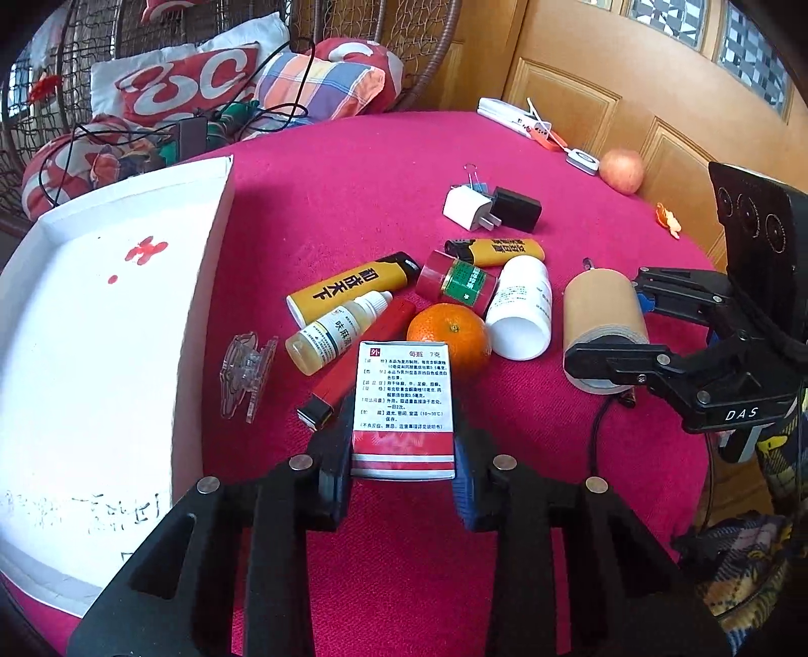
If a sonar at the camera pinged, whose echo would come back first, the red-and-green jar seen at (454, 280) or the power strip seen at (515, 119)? the red-and-green jar
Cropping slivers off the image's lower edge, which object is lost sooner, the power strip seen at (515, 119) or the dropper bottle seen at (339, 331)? the dropper bottle
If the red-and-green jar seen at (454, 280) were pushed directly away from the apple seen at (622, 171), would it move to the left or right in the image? left
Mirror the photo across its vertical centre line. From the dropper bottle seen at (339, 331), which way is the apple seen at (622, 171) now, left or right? left
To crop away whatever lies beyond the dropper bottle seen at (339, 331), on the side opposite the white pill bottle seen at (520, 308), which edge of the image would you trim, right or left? left
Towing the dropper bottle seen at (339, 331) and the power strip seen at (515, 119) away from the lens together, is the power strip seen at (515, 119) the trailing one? no
